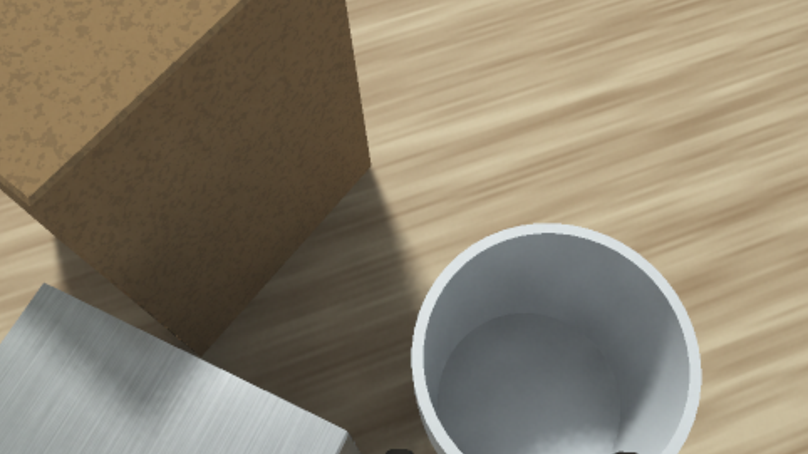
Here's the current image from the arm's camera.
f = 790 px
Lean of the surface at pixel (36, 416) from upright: 90°
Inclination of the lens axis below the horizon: 67°
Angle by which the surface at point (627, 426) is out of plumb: 8°
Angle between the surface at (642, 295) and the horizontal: 89°
